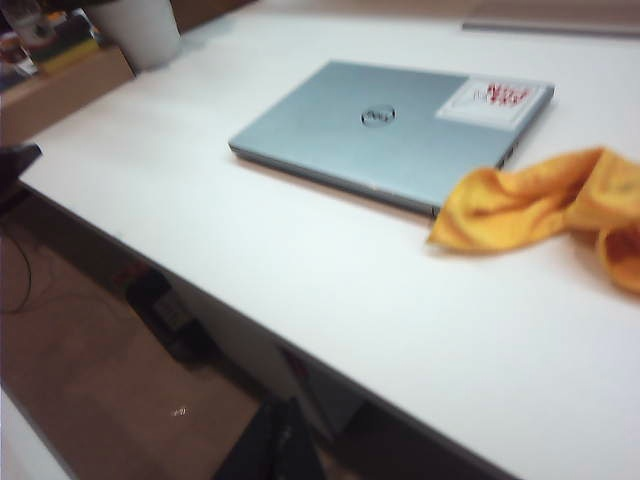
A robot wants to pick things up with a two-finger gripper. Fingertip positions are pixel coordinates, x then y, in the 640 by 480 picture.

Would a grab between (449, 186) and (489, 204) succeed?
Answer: Yes

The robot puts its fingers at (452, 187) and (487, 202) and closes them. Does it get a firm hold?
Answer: Yes

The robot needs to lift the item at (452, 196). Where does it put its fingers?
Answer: [[444, 185], [496, 205]]

